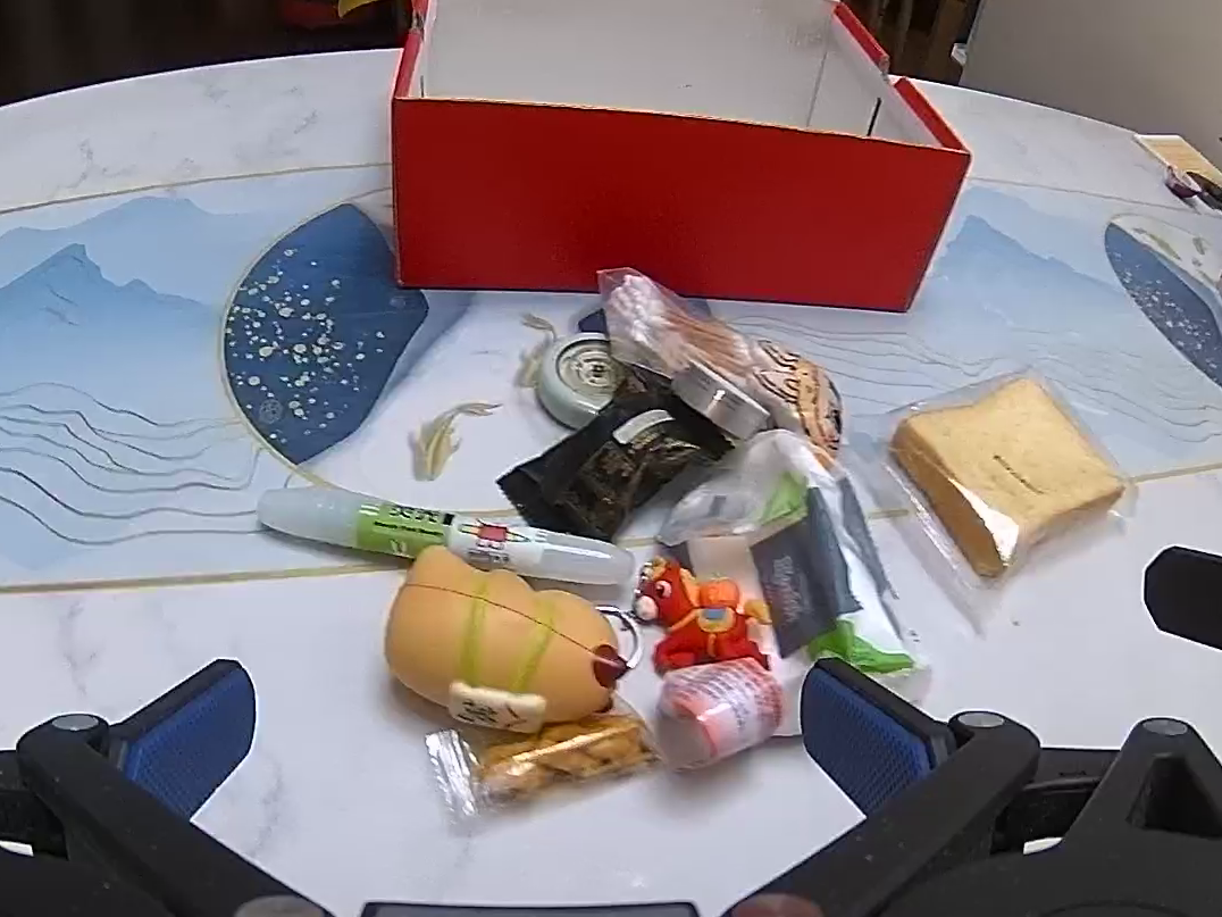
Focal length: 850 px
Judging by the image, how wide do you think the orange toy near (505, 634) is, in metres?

Roughly 0.048 m

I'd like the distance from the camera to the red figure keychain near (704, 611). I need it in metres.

Roughly 0.296 m

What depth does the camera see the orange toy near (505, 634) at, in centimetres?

Roughly 25.4 cm

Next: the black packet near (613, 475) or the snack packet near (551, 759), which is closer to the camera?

The snack packet

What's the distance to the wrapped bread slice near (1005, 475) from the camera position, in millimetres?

Roughly 342 mm

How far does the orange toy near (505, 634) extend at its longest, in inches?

Roughly 3.0 in

